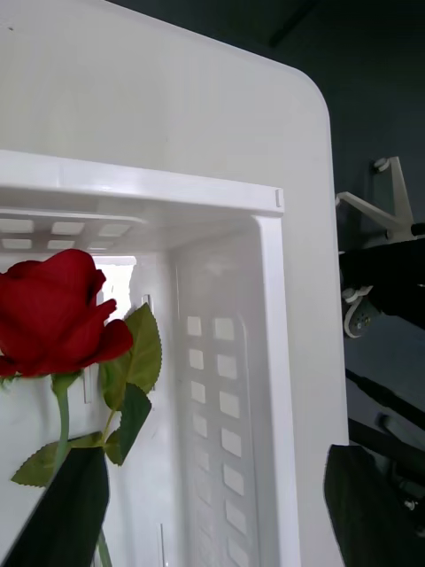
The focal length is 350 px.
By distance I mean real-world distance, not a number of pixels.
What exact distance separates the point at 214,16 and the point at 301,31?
16.57 inches

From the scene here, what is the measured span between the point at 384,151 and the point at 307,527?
5.625 ft

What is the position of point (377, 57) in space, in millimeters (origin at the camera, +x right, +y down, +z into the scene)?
(809, -1087, 1643)

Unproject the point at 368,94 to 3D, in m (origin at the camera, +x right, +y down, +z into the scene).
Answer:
(0.746, -0.884, 1.599)

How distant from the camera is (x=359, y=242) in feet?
4.863

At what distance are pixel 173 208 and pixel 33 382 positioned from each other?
0.152 metres

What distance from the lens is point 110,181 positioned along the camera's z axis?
0.147 m

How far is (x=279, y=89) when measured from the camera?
1.168 ft

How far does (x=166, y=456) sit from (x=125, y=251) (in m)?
0.162

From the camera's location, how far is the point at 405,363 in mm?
1670

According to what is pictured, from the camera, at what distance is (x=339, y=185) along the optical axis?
145.2 cm

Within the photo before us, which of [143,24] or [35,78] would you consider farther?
[143,24]

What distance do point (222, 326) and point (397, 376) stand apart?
1.716 metres

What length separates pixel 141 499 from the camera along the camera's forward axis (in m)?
0.258

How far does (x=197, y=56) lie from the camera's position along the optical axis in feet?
1.018

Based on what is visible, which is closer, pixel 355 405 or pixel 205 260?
pixel 205 260

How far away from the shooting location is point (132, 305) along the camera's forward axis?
0.263 metres

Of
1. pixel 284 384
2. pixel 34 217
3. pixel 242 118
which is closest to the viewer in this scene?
pixel 34 217

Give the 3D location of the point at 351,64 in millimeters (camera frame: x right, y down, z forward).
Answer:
(642, -990, 1545)

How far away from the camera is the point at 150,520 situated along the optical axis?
26.0 cm

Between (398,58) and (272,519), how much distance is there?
2191mm

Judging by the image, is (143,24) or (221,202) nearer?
(221,202)

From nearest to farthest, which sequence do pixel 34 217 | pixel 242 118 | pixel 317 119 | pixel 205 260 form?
pixel 34 217 → pixel 205 260 → pixel 242 118 → pixel 317 119
